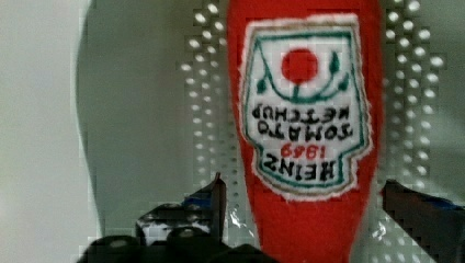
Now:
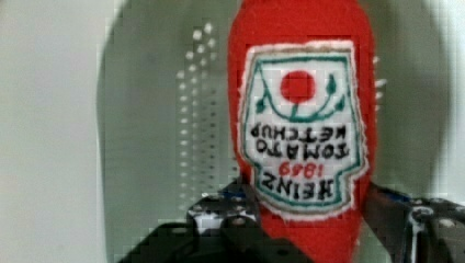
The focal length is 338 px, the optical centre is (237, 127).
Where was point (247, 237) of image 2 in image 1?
on the gripper
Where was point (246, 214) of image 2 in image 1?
on the gripper
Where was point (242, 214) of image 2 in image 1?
on the gripper
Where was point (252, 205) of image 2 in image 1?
on the gripper
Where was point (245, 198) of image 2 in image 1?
on the gripper
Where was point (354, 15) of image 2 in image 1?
out of view
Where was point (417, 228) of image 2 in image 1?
on the gripper
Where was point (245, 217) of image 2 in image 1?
on the gripper
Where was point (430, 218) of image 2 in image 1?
on the gripper
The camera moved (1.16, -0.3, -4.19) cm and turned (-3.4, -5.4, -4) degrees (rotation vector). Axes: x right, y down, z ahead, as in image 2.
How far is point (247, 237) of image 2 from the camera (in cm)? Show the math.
Same point in image 1: it moves with the camera, so can't triangulate
Depth by eye ≈ 10.0 cm
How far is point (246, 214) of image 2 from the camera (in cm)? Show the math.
Same point in image 1: it moves with the camera, so can't triangulate
Depth by eye ≈ 11.7 cm
